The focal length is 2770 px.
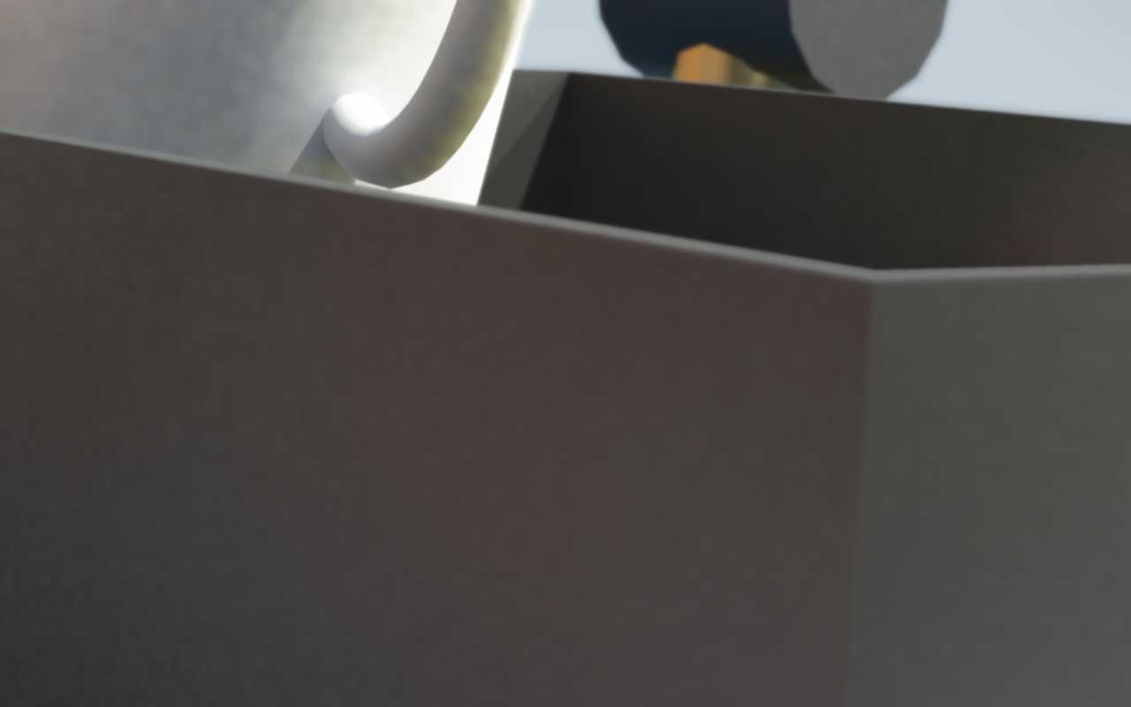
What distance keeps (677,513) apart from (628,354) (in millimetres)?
14

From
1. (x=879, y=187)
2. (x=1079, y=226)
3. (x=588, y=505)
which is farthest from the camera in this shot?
(x=879, y=187)

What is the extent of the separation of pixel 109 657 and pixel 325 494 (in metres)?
0.049

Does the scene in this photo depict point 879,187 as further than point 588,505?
Yes

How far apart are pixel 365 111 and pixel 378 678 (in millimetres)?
167

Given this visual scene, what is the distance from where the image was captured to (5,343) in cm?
31.4

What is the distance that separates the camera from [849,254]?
575 millimetres

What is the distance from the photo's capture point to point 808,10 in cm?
81.3

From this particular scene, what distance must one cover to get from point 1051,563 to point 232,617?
0.306 ft

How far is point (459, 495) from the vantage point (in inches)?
9.57

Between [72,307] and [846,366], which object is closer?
[846,366]

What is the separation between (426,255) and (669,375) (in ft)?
0.116

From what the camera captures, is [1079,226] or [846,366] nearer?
[846,366]

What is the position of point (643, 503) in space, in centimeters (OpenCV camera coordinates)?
(0.6, 1.2, 22.2)

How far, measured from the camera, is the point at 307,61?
1.338ft

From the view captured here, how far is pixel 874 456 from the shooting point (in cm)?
20.2

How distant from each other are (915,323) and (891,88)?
2.131ft

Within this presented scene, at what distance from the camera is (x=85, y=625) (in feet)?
0.987

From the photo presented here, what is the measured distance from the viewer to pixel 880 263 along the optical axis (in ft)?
1.861

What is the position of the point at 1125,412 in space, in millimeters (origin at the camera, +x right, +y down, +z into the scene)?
(44, 5, 218)

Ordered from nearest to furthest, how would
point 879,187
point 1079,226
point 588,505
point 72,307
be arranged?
point 588,505, point 72,307, point 1079,226, point 879,187

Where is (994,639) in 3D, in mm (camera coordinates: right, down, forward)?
(33, 22, 213)

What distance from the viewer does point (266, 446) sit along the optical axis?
0.269m
